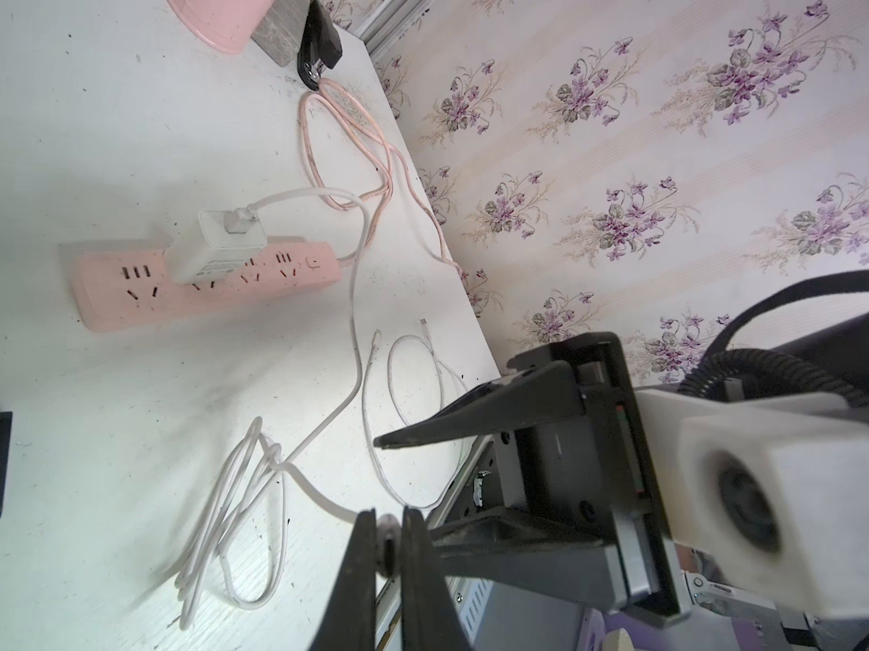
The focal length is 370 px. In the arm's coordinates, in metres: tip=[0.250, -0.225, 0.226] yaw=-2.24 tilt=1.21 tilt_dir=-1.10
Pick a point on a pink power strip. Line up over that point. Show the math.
Pink power strip: at (214, 288)
Where the gripper would land: (123, 545)
Gap right in the image ≈ 0.000 m
Gap up in the image ≈ 0.161 m
Image right, in the arm's axes = (cos(yaw), sin(yaw)) = (cos(-2.24), sin(-2.24)) = (-0.620, -0.784)
Image up, in the arm's axes = (-sin(yaw), cos(yaw)) = (0.784, -0.620)
Move = gap right × image right + gap up × image up = 0.000 × (-0.620, -0.784) + 0.161 × (0.784, -0.620) = (0.126, -0.100) m
Target = tip + move = (0.250, -0.225) + (0.126, -0.100) = (0.376, -0.325) m
Distance to move = √(0.126² + (-0.100)²) = 0.161 m
Lined up to begin with (within 0.02 m)? 0.161 ≥ 0.02, so no
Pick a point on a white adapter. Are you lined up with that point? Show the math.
White adapter: at (214, 246)
Where the gripper would land: (123, 545)
Gap right in the image ≈ -0.024 m (measured parallel to the ground, though from here the point appears right of the landing spot)
Gap up in the image ≈ 0.150 m
Image right, in the arm's axes = (cos(yaw), sin(yaw)) = (cos(-2.24), sin(-2.24)) = (-0.620, -0.784)
Image up, in the arm's axes = (-sin(yaw), cos(yaw)) = (0.784, -0.620)
Move = gap right × image right + gap up × image up = -0.024 × (-0.620, -0.784) + 0.150 × (0.784, -0.620) = (0.132, -0.074) m
Target = tip + move = (0.250, -0.225) + (0.132, -0.074) = (0.382, -0.299) m
Distance to move = √(0.132² + (-0.074)²) = 0.151 m
Lined up (within 0.02 m)? 0.151 ≥ 0.02, so no
